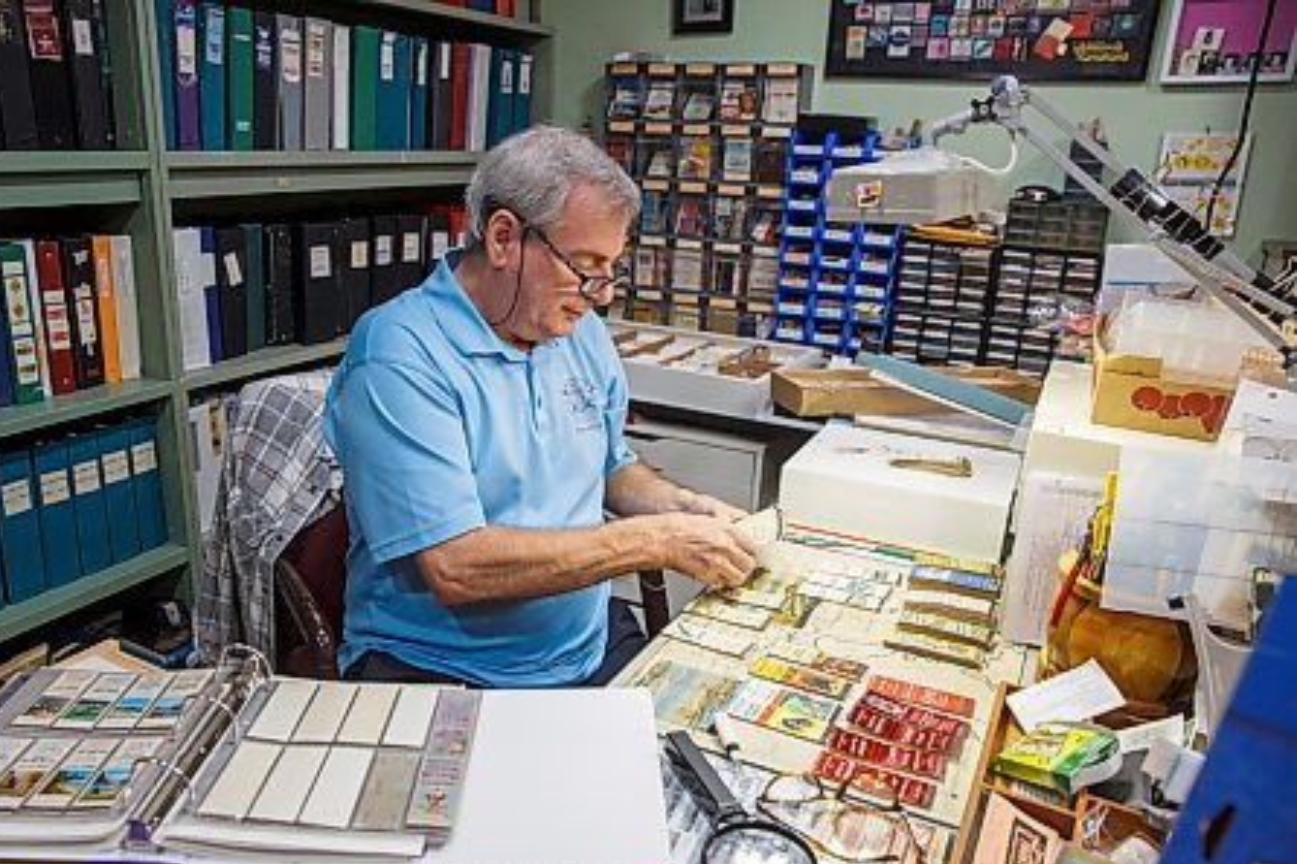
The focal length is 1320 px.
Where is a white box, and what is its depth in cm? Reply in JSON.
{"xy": [900, 496], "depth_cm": 187.0}
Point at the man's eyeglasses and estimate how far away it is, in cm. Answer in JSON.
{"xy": [585, 277], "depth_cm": 172.0}
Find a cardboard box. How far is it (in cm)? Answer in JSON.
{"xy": [882, 394], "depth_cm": 229.4}
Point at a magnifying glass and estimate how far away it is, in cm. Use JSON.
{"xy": [745, 845], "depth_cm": 122.7}
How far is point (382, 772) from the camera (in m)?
1.259
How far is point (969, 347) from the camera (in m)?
2.652
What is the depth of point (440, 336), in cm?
168.0
